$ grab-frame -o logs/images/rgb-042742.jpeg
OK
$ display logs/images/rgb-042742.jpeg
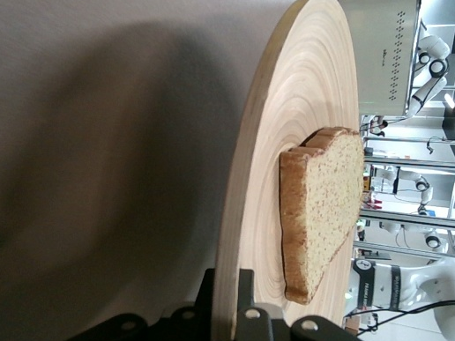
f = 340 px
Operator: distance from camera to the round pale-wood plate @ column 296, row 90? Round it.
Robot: 22 centimeters.
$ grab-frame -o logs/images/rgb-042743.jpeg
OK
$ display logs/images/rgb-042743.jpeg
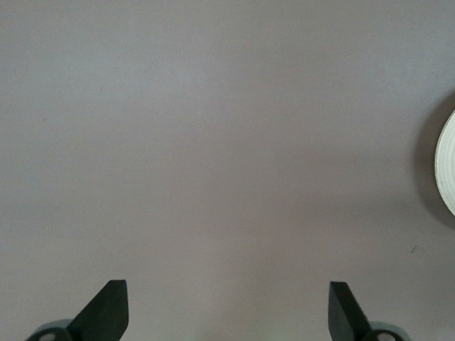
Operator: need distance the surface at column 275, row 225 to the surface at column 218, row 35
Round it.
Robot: 37 centimeters.
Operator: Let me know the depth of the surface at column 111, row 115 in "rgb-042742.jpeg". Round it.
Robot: 16 centimeters.
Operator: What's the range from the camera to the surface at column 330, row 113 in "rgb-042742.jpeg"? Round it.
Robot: 28 centimeters.
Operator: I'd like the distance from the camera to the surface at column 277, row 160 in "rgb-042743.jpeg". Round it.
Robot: 64 centimeters.
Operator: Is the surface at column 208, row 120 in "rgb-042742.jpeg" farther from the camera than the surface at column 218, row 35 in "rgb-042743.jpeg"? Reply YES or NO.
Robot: NO.
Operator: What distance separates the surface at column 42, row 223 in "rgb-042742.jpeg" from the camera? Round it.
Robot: 13 centimeters.
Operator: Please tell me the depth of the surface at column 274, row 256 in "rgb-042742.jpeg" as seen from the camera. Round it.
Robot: 23 centimeters.
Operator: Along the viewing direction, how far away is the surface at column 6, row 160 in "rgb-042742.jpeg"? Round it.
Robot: 12 centimeters.
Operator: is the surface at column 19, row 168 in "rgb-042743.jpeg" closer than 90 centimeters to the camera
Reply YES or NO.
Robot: YES.
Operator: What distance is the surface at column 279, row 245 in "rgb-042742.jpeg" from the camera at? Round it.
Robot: 23 centimeters.
